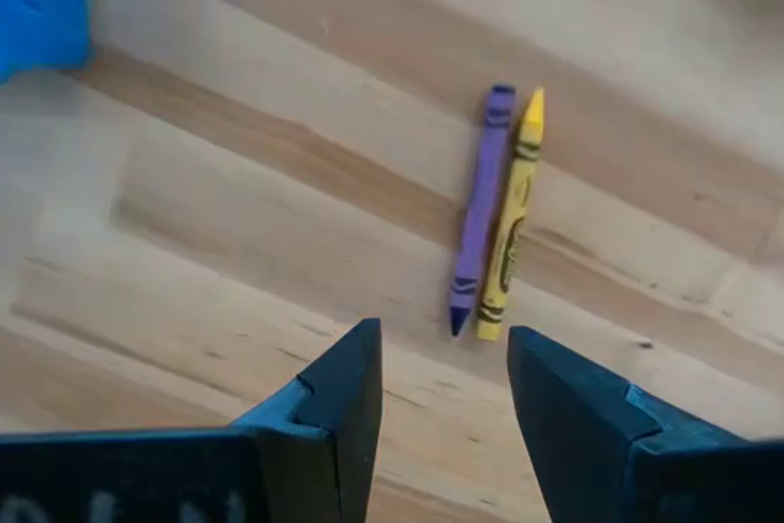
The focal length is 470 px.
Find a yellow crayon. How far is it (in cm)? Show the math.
Pixel: (501, 266)
Edges: (485, 339), (541, 87)
Size in the image = √((541 − 485)² + (339 − 87)²) = 258 px
True size ≈ 9.4 cm
Distance = focal length × true size / size in the image = 470 × 9.4 / 258 = 17.1 cm
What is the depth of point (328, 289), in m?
0.18
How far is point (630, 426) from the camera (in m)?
0.06
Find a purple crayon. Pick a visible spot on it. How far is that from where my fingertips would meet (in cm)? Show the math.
Where the fingertips would meet: pixel (457, 342), depth ≈ 10.9 cm
Purple crayon: pixel (469, 266), depth ≈ 17.6 cm
Forward = object depth − fingertip depth = 17.6 − 10.9 = 6.7 cm
Right of the fingertips ≈ 1.1 cm
Down from the fingertips ≈ -1.7 cm
Distance = √(forward² + right² + down²) = √(6.7² + 1.1² + (-1.7)²) = 7.0 cm
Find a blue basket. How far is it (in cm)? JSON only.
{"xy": [5, 37], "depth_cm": 10.4}
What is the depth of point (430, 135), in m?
0.17
